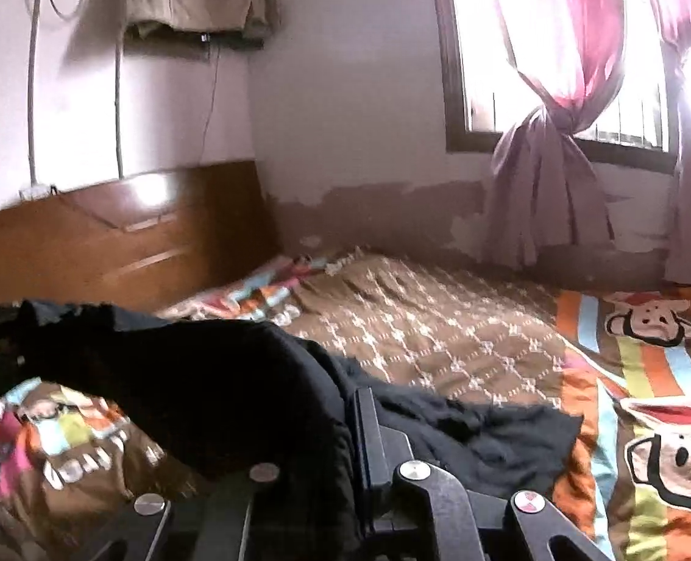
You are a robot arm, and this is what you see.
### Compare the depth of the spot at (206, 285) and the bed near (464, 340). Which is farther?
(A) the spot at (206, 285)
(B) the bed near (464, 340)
(A) the spot at (206, 285)

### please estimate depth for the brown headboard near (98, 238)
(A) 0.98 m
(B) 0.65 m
(A) 0.98 m

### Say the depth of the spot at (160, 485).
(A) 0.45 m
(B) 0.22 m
(A) 0.45 m

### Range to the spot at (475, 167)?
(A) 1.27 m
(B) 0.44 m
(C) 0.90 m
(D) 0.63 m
(A) 1.27 m

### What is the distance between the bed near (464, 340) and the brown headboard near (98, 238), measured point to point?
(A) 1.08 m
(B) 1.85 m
(A) 1.08 m

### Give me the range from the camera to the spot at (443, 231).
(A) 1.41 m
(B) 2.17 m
(A) 1.41 m

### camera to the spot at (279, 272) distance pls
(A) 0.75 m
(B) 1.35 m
(B) 1.35 m

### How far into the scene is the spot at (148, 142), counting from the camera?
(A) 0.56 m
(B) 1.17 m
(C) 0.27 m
(B) 1.17 m

